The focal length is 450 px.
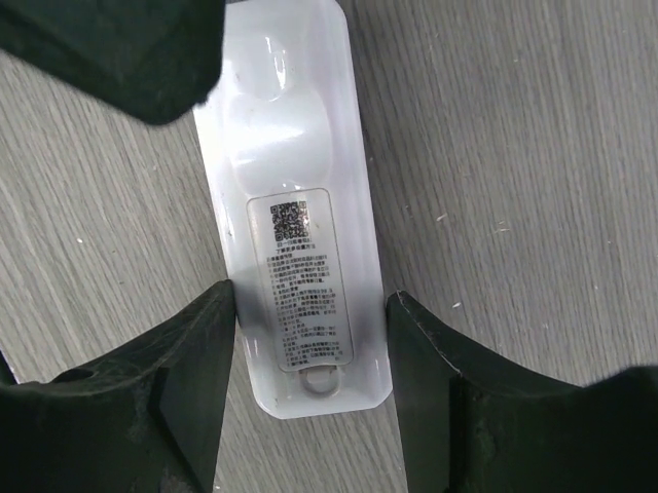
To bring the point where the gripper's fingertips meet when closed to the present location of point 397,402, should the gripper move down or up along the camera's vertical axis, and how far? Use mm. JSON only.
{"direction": "down", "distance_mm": 28}

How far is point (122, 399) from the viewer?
0.061m

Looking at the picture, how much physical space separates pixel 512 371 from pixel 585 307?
11.4 cm

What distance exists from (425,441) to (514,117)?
0.113m

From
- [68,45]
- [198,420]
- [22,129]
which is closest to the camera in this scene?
[68,45]

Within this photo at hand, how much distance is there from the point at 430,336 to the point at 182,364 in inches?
2.08

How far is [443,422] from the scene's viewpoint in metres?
0.083

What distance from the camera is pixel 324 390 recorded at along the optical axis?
0.471 ft

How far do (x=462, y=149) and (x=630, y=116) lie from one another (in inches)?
2.36

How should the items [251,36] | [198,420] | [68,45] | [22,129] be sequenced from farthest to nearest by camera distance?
[22,129], [251,36], [198,420], [68,45]

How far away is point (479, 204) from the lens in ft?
0.528

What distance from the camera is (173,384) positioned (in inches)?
3.20

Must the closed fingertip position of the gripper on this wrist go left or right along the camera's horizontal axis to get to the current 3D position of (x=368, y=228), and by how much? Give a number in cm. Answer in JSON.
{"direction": "right", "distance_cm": 1.8}

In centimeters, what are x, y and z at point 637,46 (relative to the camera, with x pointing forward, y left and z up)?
(15.0, -10.4, 6.7)

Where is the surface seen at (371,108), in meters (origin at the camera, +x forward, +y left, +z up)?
(0.152, -0.014, 0.047)

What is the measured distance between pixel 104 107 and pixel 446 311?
14.3 cm

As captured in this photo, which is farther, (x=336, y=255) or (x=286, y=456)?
(x=286, y=456)

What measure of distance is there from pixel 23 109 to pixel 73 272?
0.059 m

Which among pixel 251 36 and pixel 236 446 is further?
pixel 236 446

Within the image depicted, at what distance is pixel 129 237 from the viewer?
159 millimetres

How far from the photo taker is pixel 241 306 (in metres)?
0.140

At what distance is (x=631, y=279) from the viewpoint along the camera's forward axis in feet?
0.559

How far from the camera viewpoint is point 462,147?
0.156 m

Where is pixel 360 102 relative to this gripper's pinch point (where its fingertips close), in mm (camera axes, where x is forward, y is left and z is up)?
(2, -16, 66)

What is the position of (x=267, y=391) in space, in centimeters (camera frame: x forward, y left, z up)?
(14.5, 2.0, -4.8)

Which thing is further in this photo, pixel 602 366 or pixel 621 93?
pixel 602 366

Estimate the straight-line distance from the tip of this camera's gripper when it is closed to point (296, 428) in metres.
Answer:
0.065
